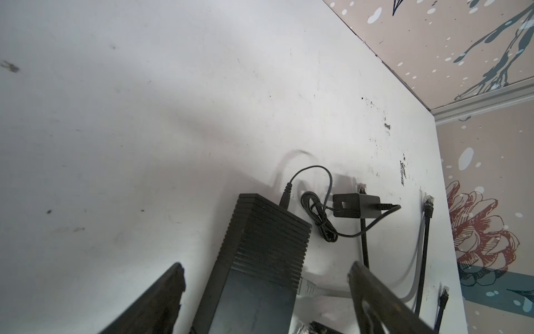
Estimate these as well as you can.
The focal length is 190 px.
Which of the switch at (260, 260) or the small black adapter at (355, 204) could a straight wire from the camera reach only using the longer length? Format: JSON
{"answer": "the small black adapter"}

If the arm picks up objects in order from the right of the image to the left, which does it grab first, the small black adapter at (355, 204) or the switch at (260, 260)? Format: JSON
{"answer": "the small black adapter"}

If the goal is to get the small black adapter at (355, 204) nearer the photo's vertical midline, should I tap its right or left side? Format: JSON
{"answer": "right"}

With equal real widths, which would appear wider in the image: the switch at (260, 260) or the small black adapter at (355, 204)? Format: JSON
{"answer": "the switch"}

